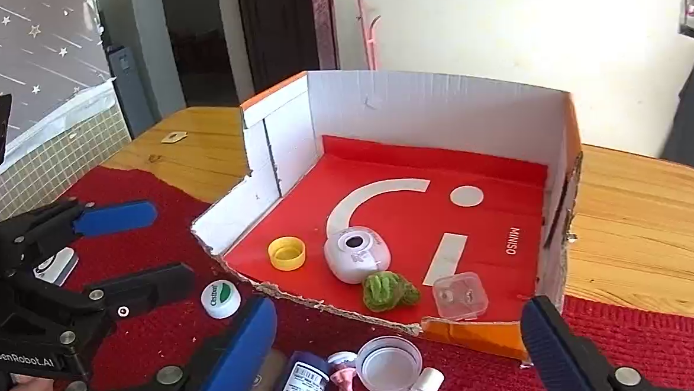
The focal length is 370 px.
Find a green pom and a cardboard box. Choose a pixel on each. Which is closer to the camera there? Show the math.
Green pom: at (387, 290), depth ≈ 23.1 cm
Cardboard box: at (321, 138), depth ≈ 42.0 cm
Comparison: 23.1 < 42.0
Closer: green pom
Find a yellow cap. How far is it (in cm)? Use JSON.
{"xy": [288, 253], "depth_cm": 29.3}
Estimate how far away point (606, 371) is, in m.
0.07
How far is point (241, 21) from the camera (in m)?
1.49
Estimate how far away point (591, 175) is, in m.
0.39
